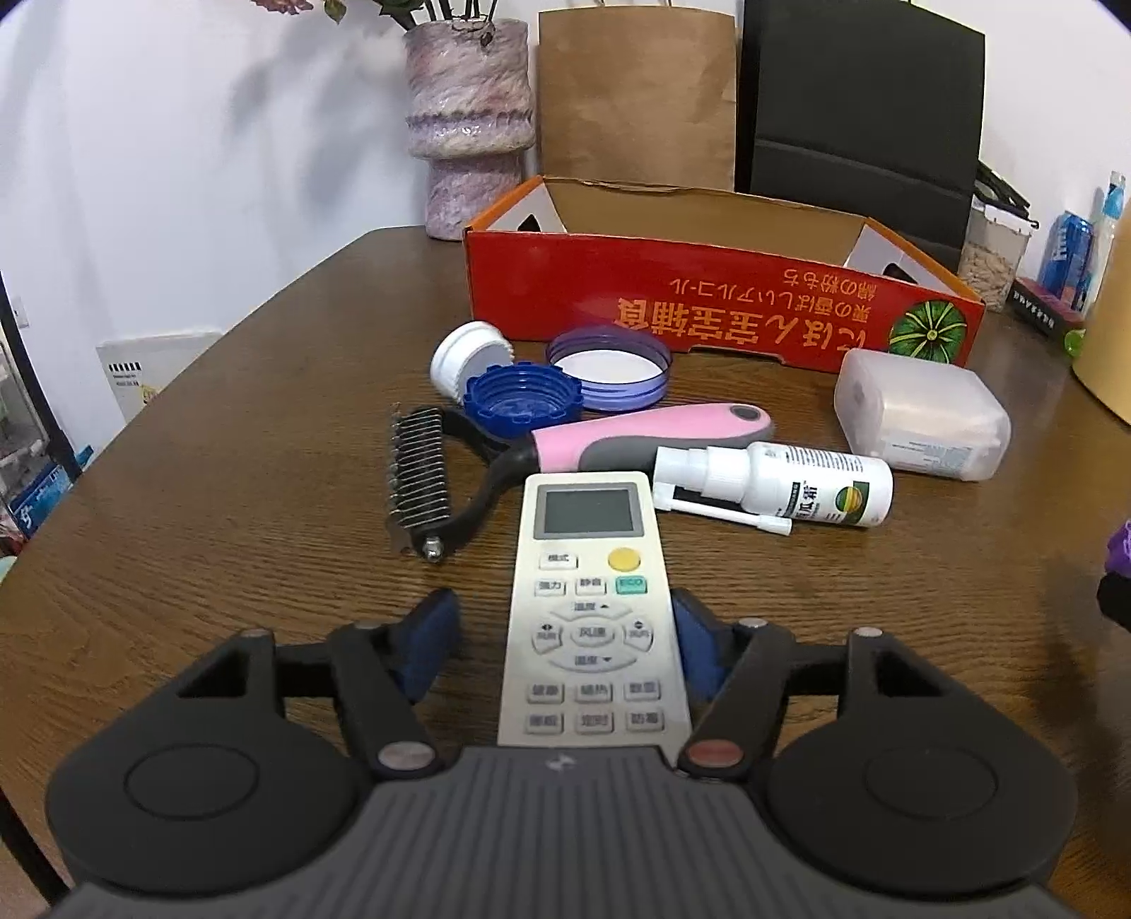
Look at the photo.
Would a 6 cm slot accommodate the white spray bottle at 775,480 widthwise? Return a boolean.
True
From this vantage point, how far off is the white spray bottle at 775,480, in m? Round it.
Roughly 0.19 m.
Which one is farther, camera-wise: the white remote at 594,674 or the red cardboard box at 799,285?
The red cardboard box is further.
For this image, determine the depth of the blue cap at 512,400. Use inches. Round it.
Approximately 9 in.
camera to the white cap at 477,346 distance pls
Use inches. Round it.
The depth is 9 in.
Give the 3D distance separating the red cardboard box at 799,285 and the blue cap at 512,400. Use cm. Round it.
Around 18 cm.
